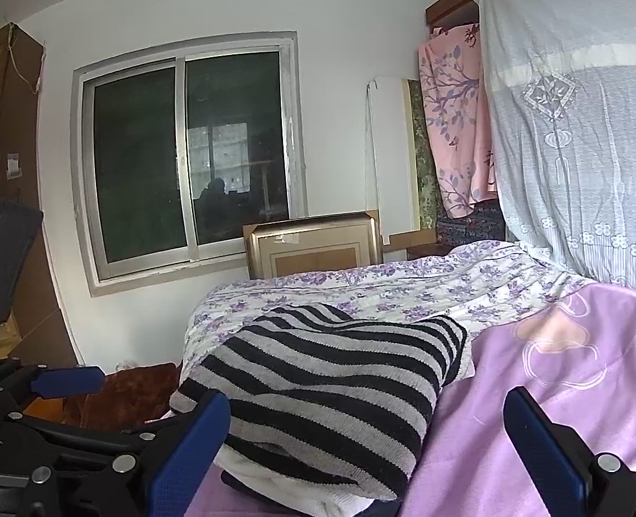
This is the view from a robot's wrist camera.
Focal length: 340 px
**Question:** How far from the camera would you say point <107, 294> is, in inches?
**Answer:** 53.1 in.

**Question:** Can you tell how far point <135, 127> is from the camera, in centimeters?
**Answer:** I'd estimate 128.8 cm.

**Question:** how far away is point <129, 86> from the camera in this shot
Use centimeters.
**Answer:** About 122.8 cm.

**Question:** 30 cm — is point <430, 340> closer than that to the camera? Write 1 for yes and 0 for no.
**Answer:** 1

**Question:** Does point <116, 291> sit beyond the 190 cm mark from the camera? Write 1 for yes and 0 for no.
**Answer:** 0

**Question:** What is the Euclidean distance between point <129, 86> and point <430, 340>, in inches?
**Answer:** Best guess: 64.8 in.

